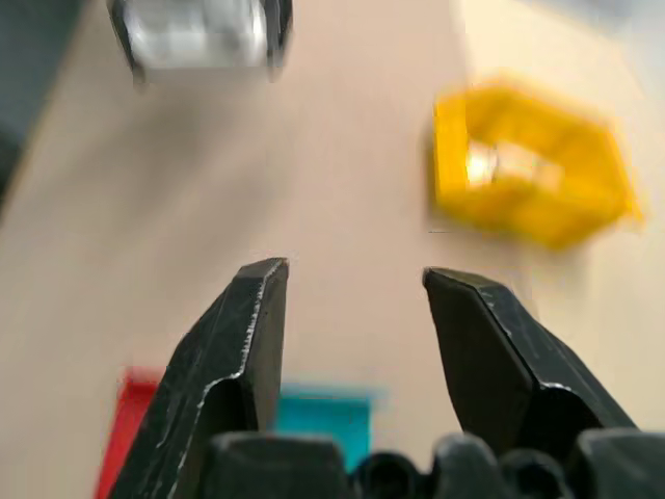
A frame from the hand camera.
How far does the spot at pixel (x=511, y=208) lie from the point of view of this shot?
Roughly 12.7 in.
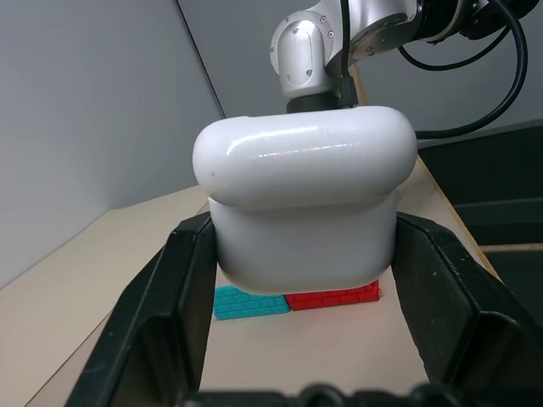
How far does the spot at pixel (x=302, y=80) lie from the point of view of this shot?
Roughly 10.8 in.
